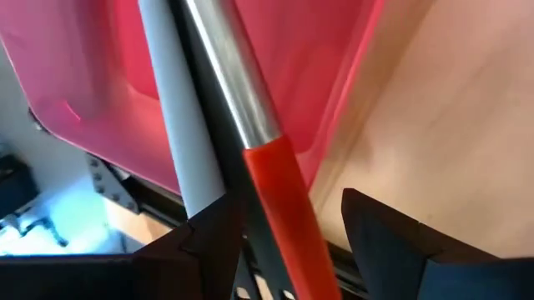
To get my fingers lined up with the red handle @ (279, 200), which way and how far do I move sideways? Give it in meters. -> left 0.006
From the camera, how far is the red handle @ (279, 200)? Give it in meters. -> 0.107
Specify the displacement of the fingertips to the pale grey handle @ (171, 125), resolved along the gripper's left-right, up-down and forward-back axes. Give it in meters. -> left 0.054, then up 0.026, then forward 0.020
